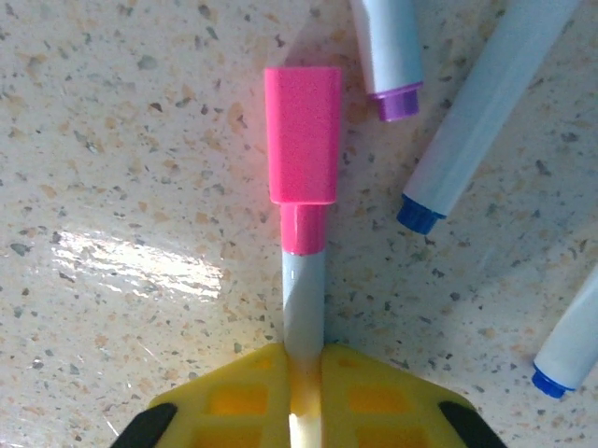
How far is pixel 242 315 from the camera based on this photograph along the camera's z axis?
9.0 cm

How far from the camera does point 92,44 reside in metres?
0.07

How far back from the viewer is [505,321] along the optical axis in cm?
8.8

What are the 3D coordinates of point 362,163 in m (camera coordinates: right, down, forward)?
(0.013, -0.013, 0.076)

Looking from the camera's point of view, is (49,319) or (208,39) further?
(49,319)

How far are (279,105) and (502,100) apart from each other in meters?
0.04

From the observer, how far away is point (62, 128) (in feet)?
0.25

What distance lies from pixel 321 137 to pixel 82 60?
5.0 centimetres

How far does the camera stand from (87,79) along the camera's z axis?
0.237 feet

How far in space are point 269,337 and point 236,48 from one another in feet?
0.22

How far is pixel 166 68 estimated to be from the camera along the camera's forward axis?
71 mm

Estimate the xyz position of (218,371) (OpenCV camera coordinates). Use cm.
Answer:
(-1.7, 3.0, 7.5)

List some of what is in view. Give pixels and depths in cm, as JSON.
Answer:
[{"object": "pink pen cap", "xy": [302, 135], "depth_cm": 6.4}]

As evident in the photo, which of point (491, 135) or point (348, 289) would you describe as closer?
point (491, 135)

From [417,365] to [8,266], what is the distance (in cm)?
10.4

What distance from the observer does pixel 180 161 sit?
77 mm

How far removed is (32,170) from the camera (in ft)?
0.26

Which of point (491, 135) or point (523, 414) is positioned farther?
point (523, 414)
